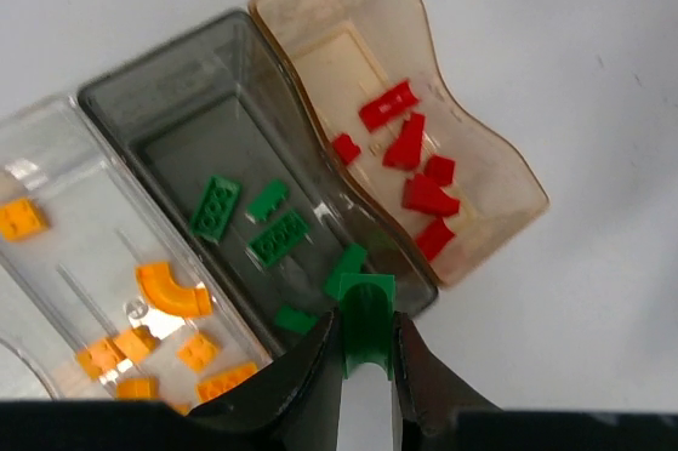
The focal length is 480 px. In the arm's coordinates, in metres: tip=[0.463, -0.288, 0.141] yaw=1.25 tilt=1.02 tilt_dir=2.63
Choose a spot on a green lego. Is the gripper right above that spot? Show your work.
Green lego: pixel (365, 317)
Where the gripper would land: (367, 321)
Offset right in the image ≈ -0.002 m
Offset up in the image ≈ 0.002 m
Image right, in the arm's axes = (cos(yaw), sin(yaw)) = (cos(1.25), sin(1.25)) = (0.315, 0.949)
Image up, in the arm's axes = (-sin(yaw), cos(yaw)) = (-0.949, 0.315)
Move = offset right × image right + offset up × image up = -0.002 × (0.315, 0.949) + 0.002 × (-0.949, 0.315) = (-0.003, -0.001) m
Target = tip + move = (0.463, -0.288) + (-0.003, -0.001) = (0.460, -0.289) m
Distance to move = √((-0.003)² + (-0.001)²) = 0.003 m
Lined up (within 0.02 m)? 0.003 < 0.02, so yes
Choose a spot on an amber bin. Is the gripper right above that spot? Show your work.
Amber bin: pixel (485, 130)
Where the gripper would land: (367, 321)
Offset right in the image ≈ 0.084 m
Offset up in the image ≈ 0.102 m
Image right, in the arm's axes = (cos(yaw), sin(yaw)) = (cos(1.25), sin(1.25)) = (0.315, 0.949)
Image up, in the arm's axes = (-sin(yaw), cos(yaw)) = (-0.949, 0.315)
Move = offset right × image right + offset up × image up = 0.084 × (0.315, 0.949) + 0.102 × (-0.949, 0.315) = (-0.070, 0.112) m
Target = tip + move = (0.463, -0.288) + (-0.070, 0.112) = (0.393, -0.176) m
Distance to move = √((-0.070)² + 0.112²) = 0.132 m
Lined up (within 0.02 m)? 0.132 ≥ 0.02, so no
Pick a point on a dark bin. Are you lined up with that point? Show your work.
Dark bin: pixel (183, 106)
Where the gripper would land: (367, 321)
Offset right in the image ≈ -0.073 m
Offset up in the image ≈ 0.112 m
Image right, in the arm's axes = (cos(yaw), sin(yaw)) = (cos(1.25), sin(1.25)) = (0.315, 0.949)
Image up, in the arm's axes = (-sin(yaw), cos(yaw)) = (-0.949, 0.315)
Move = offset right × image right + offset up × image up = -0.073 × (0.315, 0.949) + 0.112 × (-0.949, 0.315) = (-0.129, -0.034) m
Target = tip + move = (0.463, -0.288) + (-0.129, -0.034) = (0.334, -0.322) m
Distance to move = √((-0.129)² + (-0.034)²) = 0.133 m
Lined up (within 0.02 m)? 0.133 ≥ 0.02, so no
